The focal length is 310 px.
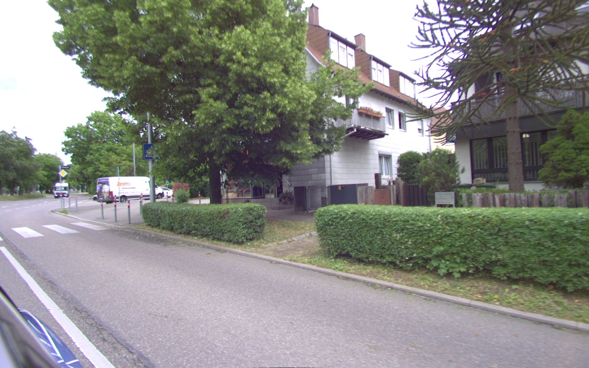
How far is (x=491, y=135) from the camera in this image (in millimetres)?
12128

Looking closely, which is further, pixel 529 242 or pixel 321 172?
pixel 321 172

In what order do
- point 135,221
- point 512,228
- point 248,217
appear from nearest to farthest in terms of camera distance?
point 512,228, point 248,217, point 135,221

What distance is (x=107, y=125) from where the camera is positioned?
178ft

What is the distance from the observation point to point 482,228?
4102mm

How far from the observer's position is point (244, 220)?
724 cm

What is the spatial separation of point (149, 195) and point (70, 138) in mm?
31249

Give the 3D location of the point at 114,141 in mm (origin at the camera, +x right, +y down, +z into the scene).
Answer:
(-31292, -7229, 54512)

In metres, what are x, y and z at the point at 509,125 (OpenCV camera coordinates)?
(8.15, -2.07, 11.35)

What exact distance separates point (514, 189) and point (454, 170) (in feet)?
8.22

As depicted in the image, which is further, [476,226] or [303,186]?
[303,186]

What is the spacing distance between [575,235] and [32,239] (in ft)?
41.5

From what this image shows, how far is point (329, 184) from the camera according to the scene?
580 inches

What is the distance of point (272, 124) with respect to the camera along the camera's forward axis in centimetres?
803

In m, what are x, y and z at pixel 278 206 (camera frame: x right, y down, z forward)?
(-0.58, 1.17, 15.74)

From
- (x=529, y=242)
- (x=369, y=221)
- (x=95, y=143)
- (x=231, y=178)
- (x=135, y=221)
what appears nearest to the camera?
(x=529, y=242)

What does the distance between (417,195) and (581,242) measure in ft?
31.6

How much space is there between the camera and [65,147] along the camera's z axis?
5301cm

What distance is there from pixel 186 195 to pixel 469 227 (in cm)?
2212

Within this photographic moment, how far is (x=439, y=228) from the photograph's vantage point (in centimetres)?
441

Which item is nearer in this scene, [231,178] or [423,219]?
[423,219]

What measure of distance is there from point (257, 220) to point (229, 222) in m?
0.66

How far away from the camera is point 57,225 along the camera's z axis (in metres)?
13.3
